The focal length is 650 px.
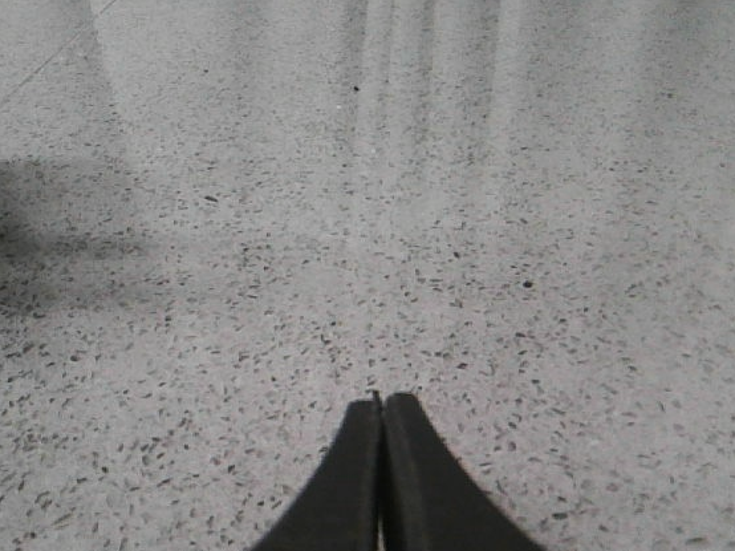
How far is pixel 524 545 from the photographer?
6.9cm

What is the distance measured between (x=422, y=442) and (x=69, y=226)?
0.20 meters

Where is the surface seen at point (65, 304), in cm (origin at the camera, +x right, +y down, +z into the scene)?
(-9.7, 0.9, 21.3)

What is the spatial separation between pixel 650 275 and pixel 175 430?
0.15 metres

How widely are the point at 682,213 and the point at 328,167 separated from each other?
0.14 meters

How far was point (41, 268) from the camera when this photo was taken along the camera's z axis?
230 millimetres

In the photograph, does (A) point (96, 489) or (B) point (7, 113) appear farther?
(B) point (7, 113)

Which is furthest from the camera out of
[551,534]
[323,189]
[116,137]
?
[116,137]

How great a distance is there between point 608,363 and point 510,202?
0.09 metres

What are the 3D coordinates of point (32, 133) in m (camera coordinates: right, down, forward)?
(-0.159, -0.067, 0.315)

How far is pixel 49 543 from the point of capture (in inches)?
5.80

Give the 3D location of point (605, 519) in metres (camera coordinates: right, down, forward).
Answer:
(0.053, 0.055, 0.146)

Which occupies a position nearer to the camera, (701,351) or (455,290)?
(701,351)

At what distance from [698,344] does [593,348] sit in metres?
0.03

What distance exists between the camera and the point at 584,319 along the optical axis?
198mm

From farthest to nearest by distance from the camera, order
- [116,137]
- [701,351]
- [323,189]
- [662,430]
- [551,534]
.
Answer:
[116,137]
[323,189]
[701,351]
[662,430]
[551,534]

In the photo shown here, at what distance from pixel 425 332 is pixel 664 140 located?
0.17m

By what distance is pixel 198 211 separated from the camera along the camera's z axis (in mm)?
255

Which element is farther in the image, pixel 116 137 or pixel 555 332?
pixel 116 137

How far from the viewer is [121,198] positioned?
0.27 meters

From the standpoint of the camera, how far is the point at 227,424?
0.17 meters

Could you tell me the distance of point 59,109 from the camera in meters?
0.34

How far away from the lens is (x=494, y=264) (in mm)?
221
